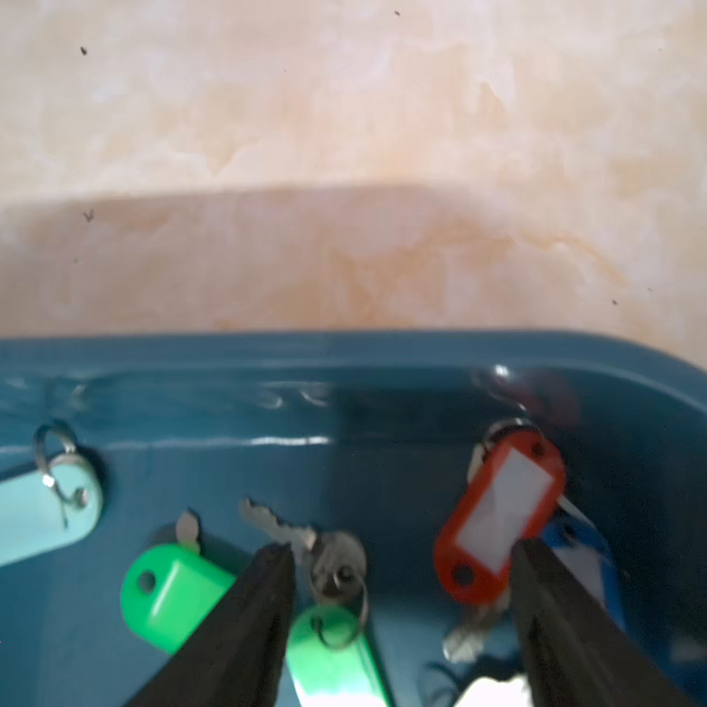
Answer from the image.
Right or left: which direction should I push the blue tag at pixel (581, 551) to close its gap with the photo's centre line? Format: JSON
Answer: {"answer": "left"}
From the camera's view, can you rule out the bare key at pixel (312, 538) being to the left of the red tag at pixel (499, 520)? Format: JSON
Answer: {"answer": "no"}
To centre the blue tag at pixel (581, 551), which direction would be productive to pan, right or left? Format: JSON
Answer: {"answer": "right"}
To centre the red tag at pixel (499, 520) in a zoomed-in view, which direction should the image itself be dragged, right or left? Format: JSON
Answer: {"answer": "left"}
